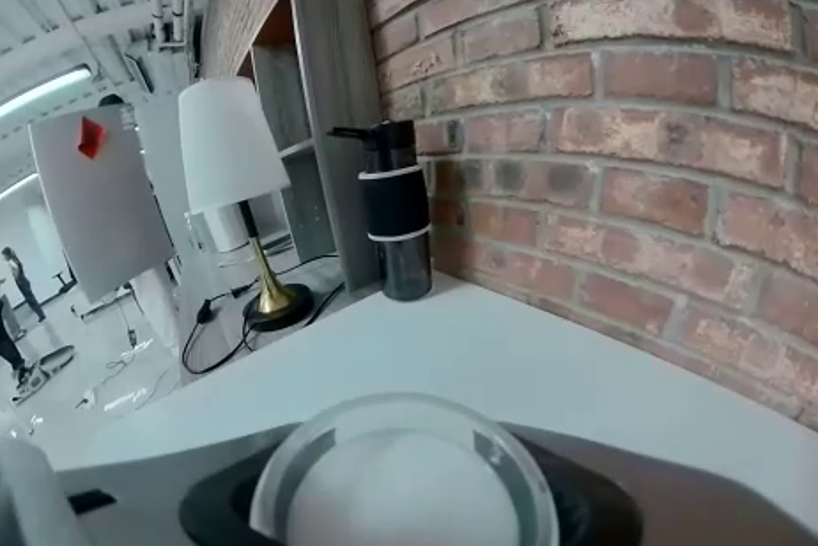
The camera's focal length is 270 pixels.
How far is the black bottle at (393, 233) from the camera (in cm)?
37.1
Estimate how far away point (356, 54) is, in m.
0.354
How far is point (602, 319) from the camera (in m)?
0.279
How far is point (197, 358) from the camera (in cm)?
36.9
